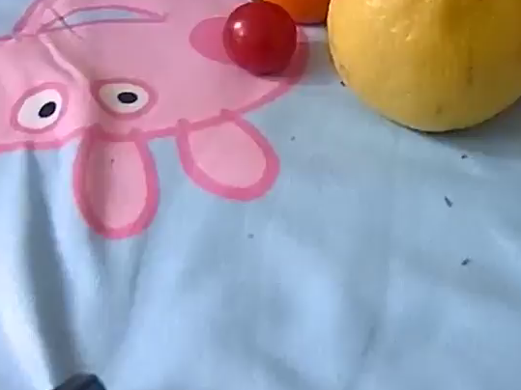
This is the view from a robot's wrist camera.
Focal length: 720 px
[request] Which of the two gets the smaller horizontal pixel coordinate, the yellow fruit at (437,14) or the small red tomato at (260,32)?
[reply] The small red tomato.
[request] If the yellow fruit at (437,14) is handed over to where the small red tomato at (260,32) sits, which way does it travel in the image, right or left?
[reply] Left.
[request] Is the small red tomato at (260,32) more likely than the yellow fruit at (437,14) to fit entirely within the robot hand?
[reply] Yes.
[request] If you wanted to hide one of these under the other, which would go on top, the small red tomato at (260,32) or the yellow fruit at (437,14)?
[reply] The yellow fruit.
